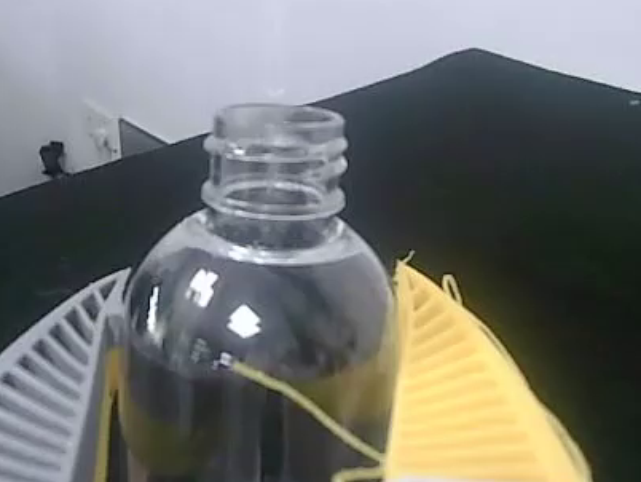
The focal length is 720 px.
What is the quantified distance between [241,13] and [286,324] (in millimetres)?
937

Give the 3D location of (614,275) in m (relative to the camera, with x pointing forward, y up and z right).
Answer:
(0.485, -0.021, 0.189)

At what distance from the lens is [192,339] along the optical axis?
10.2 centimetres

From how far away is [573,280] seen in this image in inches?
18.94

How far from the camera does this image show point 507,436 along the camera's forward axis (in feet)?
0.306

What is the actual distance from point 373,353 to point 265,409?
18 millimetres

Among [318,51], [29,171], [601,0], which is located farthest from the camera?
[29,171]

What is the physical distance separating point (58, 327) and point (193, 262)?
0.023m

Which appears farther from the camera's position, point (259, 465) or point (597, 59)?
point (597, 59)

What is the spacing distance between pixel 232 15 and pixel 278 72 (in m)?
0.116

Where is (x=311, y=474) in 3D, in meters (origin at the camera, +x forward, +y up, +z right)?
(0.105, -0.033, -0.001)

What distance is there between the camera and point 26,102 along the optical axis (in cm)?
154.4

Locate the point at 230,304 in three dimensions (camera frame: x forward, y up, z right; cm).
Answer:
(10.3, -0.9, -1.3)

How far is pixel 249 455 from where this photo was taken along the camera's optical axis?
0.103 metres

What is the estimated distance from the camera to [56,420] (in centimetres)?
9.2

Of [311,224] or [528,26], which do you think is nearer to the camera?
[311,224]

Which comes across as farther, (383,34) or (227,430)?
(383,34)

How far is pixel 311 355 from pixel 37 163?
5.426ft

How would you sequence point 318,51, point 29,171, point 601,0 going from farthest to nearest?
point 29,171 → point 318,51 → point 601,0

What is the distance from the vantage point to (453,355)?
0.354 feet

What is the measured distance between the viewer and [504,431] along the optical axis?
9.4 centimetres

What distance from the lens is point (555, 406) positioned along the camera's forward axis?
0.375 metres
